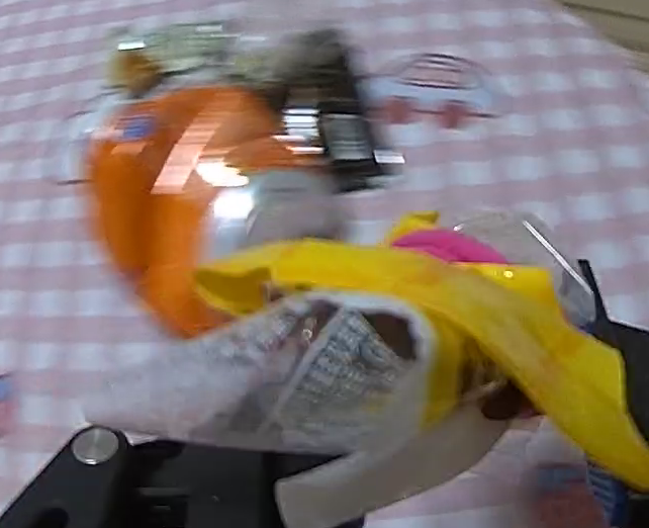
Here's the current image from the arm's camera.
Query: Camera-wise, the spot at pixel (540, 138) or the spot at pixel (557, 510), which is closer? Reply in plain English.
Result: The spot at pixel (557, 510) is the nearer one.
Query: Distance of the spot at pixel (47, 271) relative to the spot at pixel (556, 177)? Reply in plain English.
Result: ~0.233 m
Query: Tell me how far into the scene the spot at pixel (556, 177) sits, measured from the camera. Reply in plain English.
Result: Its depth is about 0.255 m.
Query: From where this photo was taken, how far away is the spot at pixel (47, 271)? Reply in plain English.
Result: That's 0.267 m.
Query: distance from the spot at pixel (5, 486) to the spot at pixel (406, 414)? Reply in plain English.
Result: That's roughly 0.227 m.
Query: which is deeper the spot at pixel (406, 414) or the spot at pixel (5, 486)
Reply in plain English.
Result: The spot at pixel (5, 486) sits farther back.
Query: Work out how far the spot at pixel (30, 83) is from the camera's viewpoint. Reply in plain English.
Result: Maybe 0.323 m.
Query: Measure the straight-line distance from the spot at pixel (557, 510) to the spot at pixel (30, 83). Reply in plain English.
Result: It's about 0.334 m.
